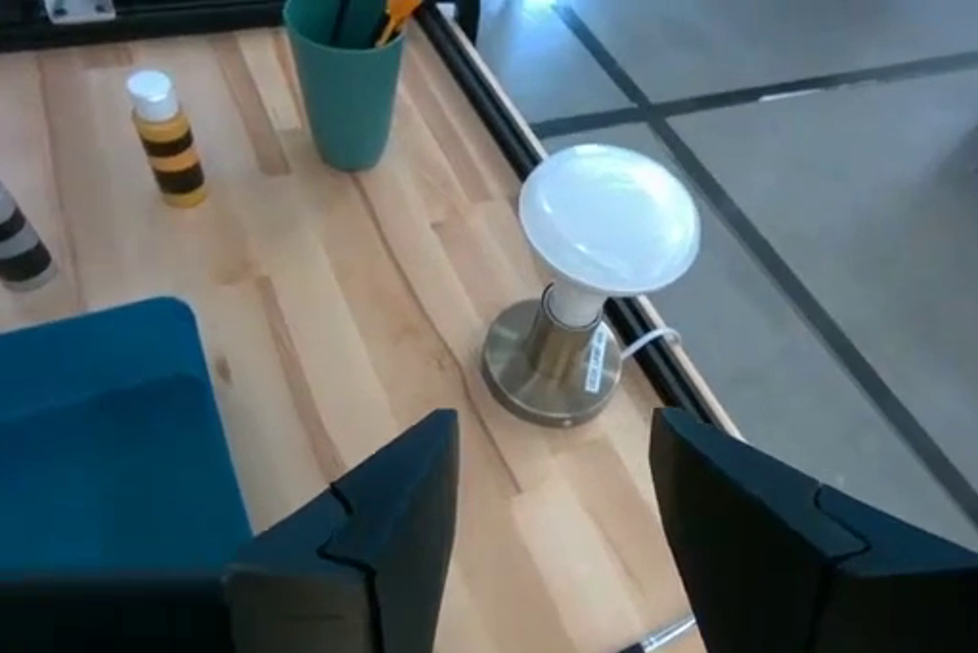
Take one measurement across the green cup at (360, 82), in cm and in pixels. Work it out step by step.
True size: about 7.1 cm
Edge pixels: (299, 82), (397, 82)
Apparent size = 397 - 299 = 98 px
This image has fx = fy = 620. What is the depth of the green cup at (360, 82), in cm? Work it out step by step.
Depth = focal length * true size / apparent size = 620 * 7.1 / 98 = 44.9 cm
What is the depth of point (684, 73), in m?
2.276
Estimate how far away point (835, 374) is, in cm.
160.8
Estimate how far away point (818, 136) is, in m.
2.197
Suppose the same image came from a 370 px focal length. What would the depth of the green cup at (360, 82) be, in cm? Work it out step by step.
Depth = focal length * true size / apparent size = 370 * 7.1 / 98 = 26.8 cm
